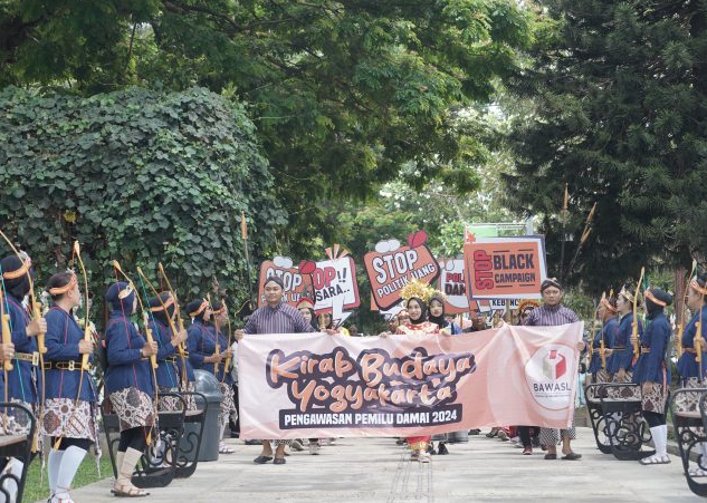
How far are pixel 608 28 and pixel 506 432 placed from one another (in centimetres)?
859

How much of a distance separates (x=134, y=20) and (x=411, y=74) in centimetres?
455

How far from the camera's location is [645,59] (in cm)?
2507

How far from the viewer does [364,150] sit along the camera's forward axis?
25.1 m

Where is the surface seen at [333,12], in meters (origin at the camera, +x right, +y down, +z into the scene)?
(-0.34, -4.01, 22.09)

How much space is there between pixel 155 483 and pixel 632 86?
14795 mm

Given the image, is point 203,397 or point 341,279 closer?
point 203,397

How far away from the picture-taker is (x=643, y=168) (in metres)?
24.2

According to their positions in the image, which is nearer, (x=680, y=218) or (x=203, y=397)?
(x=203, y=397)

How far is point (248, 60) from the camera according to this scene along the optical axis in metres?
21.1

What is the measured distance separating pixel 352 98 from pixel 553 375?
29.8 feet

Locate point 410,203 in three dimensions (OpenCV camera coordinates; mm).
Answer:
(2349, -1980, 54287)

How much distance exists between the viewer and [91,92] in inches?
823

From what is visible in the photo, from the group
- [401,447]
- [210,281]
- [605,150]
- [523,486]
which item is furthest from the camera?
[605,150]

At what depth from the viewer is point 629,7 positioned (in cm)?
2461

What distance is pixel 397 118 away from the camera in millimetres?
24506

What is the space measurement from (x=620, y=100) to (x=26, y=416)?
1726 cm

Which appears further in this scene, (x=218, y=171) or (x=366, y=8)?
(x=366, y=8)

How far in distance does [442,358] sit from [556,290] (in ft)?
6.01

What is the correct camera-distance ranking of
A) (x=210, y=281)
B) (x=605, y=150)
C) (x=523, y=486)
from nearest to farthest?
1. (x=523, y=486)
2. (x=210, y=281)
3. (x=605, y=150)

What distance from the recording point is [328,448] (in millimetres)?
20759

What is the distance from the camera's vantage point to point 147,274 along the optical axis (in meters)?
17.1

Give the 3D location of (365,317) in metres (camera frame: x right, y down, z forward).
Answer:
(0.51, 2.73, 54.59)
